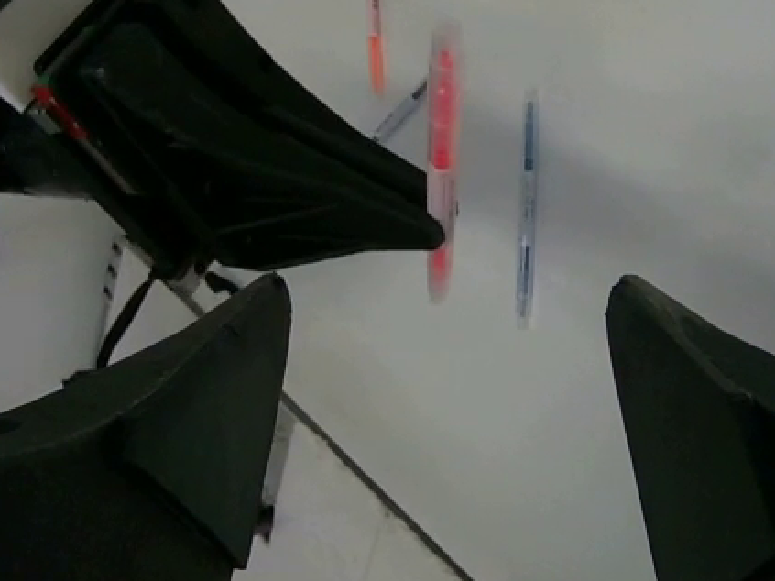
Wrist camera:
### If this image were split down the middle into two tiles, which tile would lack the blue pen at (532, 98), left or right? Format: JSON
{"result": "left"}

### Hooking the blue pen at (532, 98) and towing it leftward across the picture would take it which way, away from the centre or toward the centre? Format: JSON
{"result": "toward the centre"}

